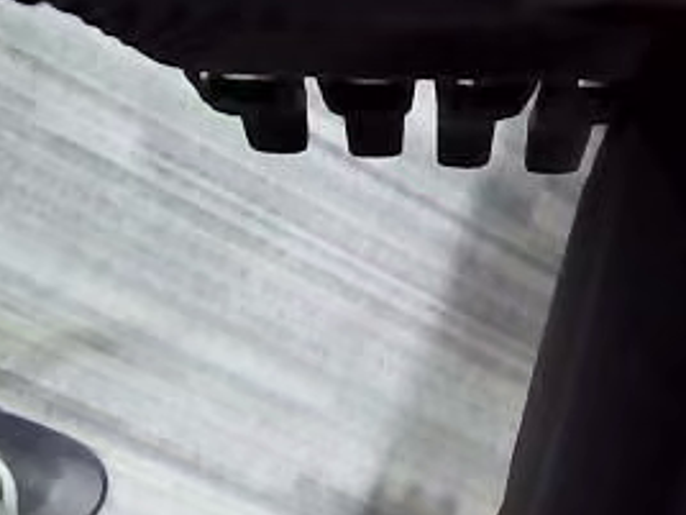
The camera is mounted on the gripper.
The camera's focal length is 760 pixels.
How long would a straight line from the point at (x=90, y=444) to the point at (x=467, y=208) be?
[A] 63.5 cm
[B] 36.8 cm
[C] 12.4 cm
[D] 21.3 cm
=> B
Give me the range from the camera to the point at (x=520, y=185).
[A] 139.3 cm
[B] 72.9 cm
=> B
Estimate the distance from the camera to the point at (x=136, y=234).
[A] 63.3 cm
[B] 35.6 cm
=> A
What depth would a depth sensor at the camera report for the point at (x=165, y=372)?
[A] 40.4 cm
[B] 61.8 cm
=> B
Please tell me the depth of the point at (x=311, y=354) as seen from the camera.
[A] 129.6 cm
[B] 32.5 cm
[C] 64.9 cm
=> C
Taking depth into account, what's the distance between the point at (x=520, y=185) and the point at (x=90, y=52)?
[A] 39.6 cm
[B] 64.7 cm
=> A
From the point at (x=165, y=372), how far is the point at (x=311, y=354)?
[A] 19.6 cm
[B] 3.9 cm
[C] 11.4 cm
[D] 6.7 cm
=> C
